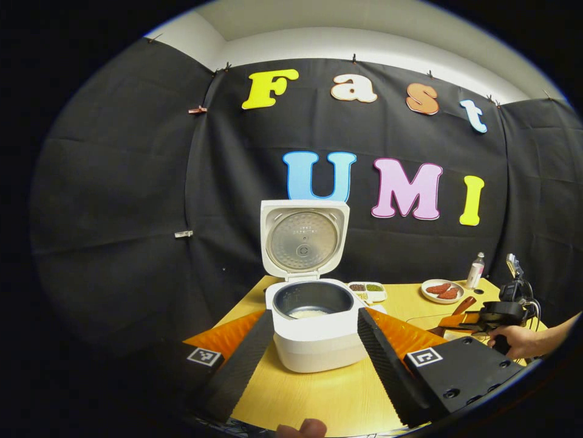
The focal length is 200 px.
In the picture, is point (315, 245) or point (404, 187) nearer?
point (315, 245)

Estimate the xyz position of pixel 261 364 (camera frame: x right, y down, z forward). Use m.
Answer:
(-0.086, 0.394, 0.338)

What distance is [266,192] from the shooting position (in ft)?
2.988

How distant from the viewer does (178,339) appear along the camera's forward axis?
2.292ft

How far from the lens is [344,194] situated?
0.851m

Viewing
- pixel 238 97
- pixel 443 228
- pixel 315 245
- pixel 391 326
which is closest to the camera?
pixel 391 326

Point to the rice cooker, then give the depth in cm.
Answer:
(315,328), 29.9 cm

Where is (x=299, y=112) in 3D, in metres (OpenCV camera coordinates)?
(0.026, -0.601, 0.832)

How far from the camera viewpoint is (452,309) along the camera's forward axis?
0.455 metres

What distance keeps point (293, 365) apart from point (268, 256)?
328mm

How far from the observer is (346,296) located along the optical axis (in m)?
0.461

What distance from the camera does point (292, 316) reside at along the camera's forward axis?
0.496 metres

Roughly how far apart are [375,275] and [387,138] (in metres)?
0.763

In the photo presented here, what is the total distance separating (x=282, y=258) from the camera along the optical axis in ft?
1.772

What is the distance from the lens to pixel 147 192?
67.0 cm

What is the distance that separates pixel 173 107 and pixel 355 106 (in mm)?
921

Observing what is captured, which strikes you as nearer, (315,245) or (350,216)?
(315,245)

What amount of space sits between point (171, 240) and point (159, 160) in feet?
1.396

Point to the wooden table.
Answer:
(324, 398)
